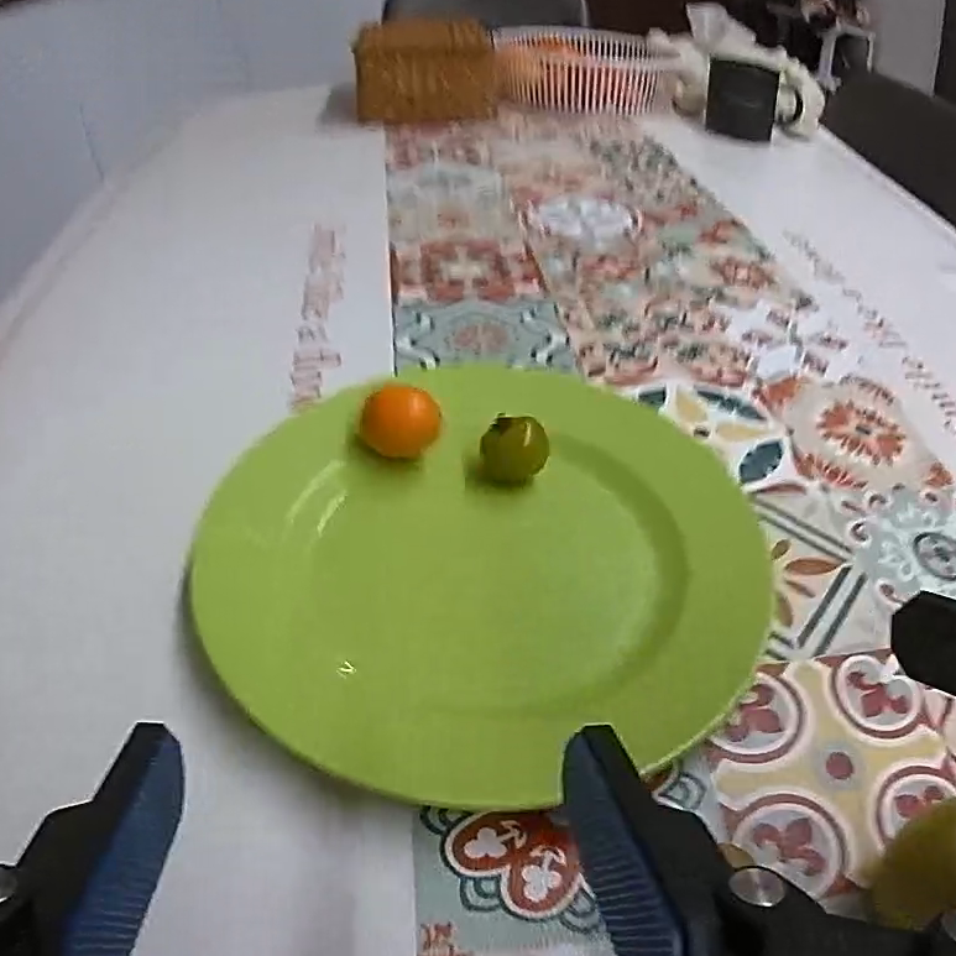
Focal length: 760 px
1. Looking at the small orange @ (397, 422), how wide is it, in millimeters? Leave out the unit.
35
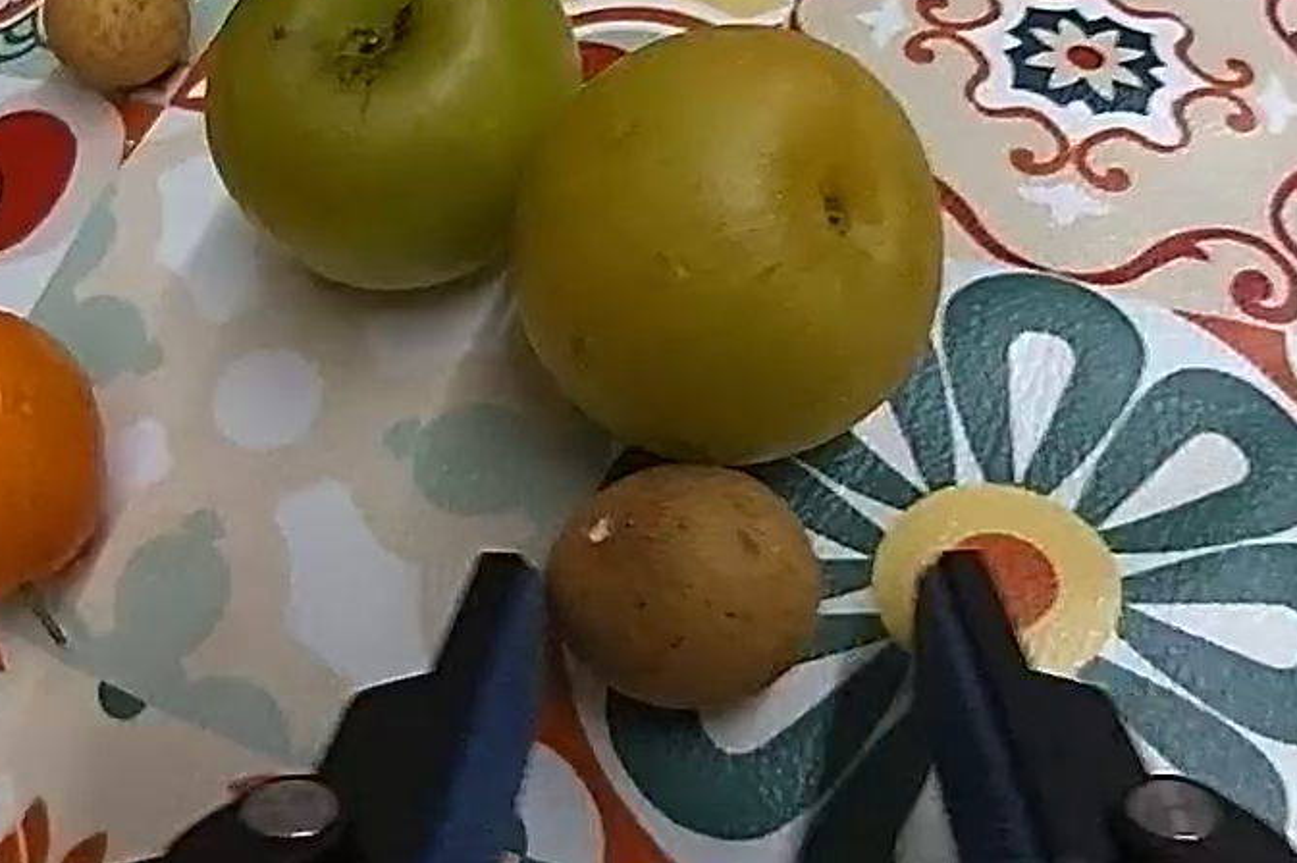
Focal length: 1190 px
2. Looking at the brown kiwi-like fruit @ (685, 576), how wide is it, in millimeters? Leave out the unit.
27
